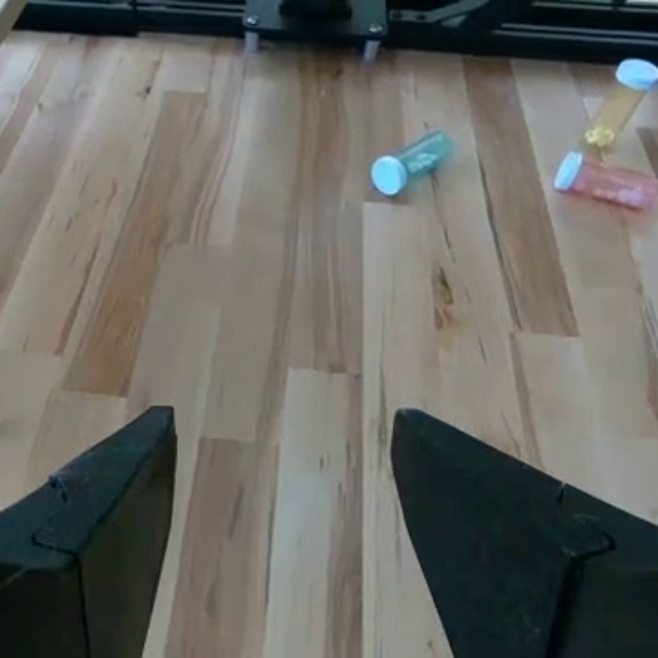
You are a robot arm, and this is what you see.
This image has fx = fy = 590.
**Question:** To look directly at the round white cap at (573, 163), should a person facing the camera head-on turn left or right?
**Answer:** Left

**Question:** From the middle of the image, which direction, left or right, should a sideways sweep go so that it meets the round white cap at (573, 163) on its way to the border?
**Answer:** Right

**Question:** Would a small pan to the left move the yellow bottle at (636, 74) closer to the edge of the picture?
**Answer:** Yes

